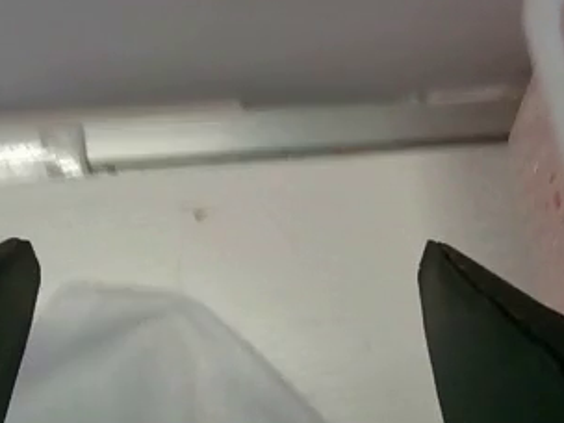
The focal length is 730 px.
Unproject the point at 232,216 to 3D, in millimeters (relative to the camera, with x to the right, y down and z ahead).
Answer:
(-22, 2, 326)

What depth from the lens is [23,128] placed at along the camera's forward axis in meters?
0.319

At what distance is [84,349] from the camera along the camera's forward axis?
295 millimetres

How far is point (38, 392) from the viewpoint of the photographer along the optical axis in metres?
0.287

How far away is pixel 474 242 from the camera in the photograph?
13.48 inches

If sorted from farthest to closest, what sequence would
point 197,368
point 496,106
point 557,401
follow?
point 496,106, point 197,368, point 557,401

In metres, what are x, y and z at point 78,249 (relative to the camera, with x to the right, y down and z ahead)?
(-0.087, 0.016, 0.309)

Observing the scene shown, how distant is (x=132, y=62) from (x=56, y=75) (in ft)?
0.104

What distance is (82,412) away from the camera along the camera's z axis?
0.288 m

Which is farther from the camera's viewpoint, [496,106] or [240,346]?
[496,106]

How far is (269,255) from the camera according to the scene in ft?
1.060

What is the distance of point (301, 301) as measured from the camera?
31.9 cm

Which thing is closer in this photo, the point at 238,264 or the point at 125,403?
the point at 125,403

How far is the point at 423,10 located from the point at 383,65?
0.042 metres

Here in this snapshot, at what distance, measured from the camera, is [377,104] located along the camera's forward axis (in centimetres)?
35.8

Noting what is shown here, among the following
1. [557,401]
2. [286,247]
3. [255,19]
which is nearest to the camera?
[557,401]

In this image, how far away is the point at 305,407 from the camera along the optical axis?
30.4cm

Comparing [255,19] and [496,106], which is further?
[496,106]

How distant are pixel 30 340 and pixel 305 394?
11.5cm

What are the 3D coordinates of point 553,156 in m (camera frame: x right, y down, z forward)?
(0.099, -0.020, 0.266)

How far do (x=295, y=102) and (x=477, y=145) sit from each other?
9.4cm

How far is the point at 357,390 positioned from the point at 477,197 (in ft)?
0.362

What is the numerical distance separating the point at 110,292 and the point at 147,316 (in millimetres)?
19
